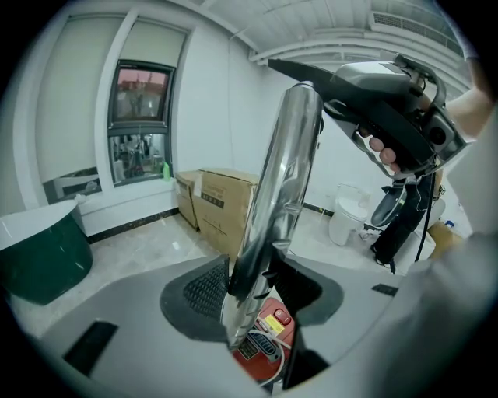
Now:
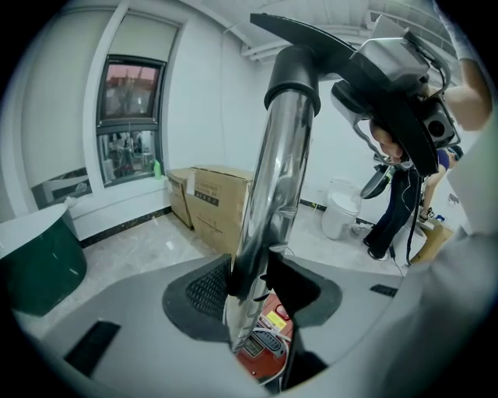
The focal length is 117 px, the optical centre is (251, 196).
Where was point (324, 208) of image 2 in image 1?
[332, 214]
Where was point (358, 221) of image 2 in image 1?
[366, 227]
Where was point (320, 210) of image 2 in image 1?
[327, 215]
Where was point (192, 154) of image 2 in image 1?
[200, 157]
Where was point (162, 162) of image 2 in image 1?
[171, 165]
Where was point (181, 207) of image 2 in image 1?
[188, 209]
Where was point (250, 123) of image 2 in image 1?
[258, 128]
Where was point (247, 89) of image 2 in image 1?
[255, 93]
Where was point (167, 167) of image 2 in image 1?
[176, 169]
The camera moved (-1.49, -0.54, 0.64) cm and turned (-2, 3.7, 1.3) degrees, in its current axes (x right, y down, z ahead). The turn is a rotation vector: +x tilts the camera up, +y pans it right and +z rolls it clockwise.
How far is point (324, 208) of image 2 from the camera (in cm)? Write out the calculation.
Match in image 1: (332, 214)
Lens distortion: too large to triangulate
Depth ≈ 178.1 cm
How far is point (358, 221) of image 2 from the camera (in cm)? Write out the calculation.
Match in image 1: (366, 227)
Lens distortion: too large to triangulate
Depth ≈ 146.3 cm
